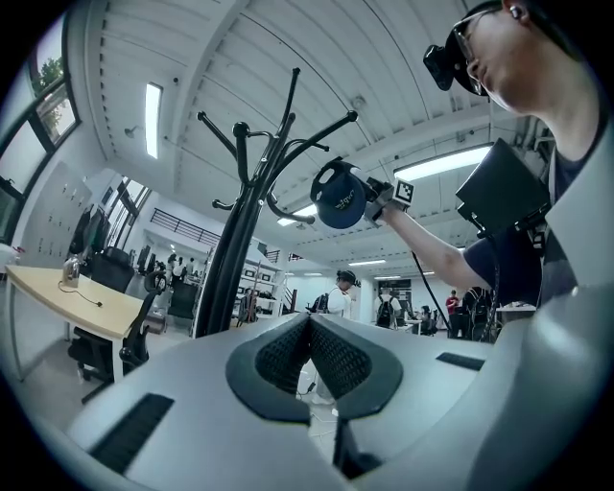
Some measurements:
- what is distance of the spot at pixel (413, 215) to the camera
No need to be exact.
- Close to 248 centimeters.
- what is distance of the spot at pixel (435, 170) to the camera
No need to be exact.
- Close to 115 centimeters.
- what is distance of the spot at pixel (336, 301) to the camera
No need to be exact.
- Close to 146 centimeters.
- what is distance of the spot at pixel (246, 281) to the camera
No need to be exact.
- Close to 319 centimeters.
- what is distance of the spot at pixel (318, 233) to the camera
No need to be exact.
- Close to 381 centimeters.
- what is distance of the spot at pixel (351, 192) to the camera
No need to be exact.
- Close to 41 centimeters.
